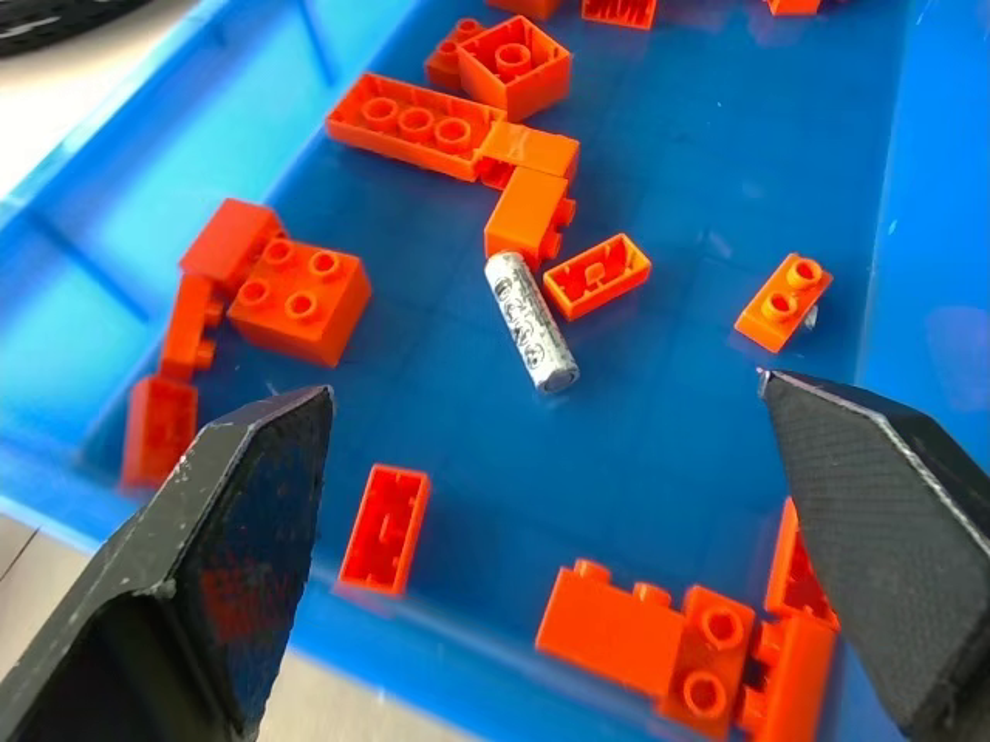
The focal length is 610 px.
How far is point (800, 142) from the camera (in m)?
0.223
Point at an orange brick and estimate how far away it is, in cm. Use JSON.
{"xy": [300, 302], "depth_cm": 17.6}
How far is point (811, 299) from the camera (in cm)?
18.0
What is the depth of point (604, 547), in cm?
15.8
